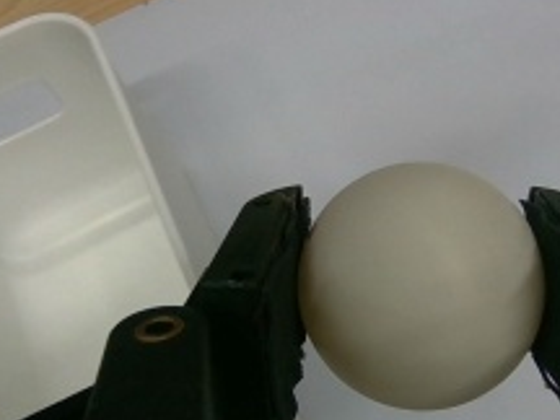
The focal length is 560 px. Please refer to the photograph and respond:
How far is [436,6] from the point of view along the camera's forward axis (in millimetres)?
289

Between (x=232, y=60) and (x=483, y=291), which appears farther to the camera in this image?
(x=232, y=60)

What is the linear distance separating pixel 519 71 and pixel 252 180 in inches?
5.55

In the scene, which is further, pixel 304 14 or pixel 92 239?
pixel 304 14

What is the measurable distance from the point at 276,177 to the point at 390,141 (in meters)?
0.057

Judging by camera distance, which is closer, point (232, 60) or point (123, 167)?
point (123, 167)

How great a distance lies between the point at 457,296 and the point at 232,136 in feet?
0.706

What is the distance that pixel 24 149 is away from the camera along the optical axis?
0.807 ft

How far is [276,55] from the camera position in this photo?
0.298 meters

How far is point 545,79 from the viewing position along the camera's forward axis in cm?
25.9

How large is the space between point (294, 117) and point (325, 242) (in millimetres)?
195

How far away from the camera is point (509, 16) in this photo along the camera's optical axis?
27.8cm

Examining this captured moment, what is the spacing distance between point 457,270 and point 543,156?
191mm

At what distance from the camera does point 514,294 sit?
0.081 meters

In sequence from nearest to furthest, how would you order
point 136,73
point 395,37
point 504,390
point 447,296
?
point 447,296, point 504,390, point 395,37, point 136,73

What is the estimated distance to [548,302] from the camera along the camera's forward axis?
0.085 meters

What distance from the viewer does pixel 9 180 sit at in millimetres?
254

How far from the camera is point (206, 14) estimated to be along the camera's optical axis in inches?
12.53

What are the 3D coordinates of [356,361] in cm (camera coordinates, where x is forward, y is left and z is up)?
(8.5, -1.2, -2.3)

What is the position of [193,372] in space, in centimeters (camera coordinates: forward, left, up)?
(6.5, 0.9, -1.8)

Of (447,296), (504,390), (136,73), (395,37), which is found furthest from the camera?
(136,73)

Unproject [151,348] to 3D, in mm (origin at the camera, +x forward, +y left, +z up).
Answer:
(70, 15, -17)

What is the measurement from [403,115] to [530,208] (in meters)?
0.180
